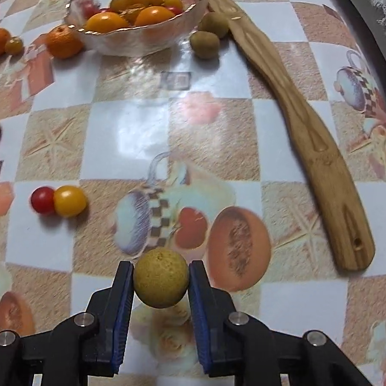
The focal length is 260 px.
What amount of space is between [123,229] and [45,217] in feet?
0.205

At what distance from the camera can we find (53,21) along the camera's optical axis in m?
0.226

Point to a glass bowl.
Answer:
(98, 36)

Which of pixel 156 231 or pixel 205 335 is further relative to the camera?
pixel 156 231

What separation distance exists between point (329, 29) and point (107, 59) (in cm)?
21.8

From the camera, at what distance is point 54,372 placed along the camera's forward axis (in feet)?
0.148

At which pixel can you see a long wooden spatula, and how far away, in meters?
(302,126), 0.168 meters

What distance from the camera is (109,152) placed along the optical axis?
17.9 cm

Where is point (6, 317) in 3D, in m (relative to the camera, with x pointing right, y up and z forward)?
(-0.142, -0.097, 0.148)

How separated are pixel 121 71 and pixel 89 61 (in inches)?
1.51

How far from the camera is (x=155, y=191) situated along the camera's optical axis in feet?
0.561

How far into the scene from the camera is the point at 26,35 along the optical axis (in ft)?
0.736

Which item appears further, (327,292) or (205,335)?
(327,292)

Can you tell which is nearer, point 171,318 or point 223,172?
point 171,318

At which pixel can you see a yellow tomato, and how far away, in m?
[58, 200], 0.153 m

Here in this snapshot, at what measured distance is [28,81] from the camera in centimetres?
20.3

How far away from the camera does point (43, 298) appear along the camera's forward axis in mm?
153

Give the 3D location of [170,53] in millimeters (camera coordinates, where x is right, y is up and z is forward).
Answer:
(-16, 120, 202)

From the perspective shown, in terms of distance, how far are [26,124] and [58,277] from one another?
135mm

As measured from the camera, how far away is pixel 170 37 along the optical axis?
0.568ft
